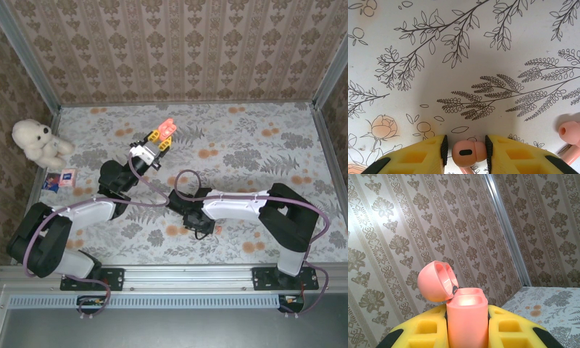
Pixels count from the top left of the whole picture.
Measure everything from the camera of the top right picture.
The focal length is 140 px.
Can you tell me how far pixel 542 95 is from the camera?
0.083 metres

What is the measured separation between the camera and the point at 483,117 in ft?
0.287

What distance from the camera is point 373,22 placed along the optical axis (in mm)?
73

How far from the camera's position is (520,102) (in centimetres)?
8.4

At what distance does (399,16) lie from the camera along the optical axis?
2.83 inches

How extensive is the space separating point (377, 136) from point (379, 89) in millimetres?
33

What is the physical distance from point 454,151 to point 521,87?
5.6 cm

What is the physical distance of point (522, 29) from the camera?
0.073 m

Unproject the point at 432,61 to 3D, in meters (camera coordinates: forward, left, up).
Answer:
(0.078, 0.018, 0.014)

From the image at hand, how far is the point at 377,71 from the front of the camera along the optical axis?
0.263ft

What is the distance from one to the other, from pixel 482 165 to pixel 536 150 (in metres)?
0.045

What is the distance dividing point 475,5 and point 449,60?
0.031m

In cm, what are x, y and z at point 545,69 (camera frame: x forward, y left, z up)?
(7.8, -4.5, 1.0)

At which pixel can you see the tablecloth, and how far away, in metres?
(457, 91), 0.083 metres

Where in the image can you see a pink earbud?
(469,153)

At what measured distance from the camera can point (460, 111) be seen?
0.087 meters
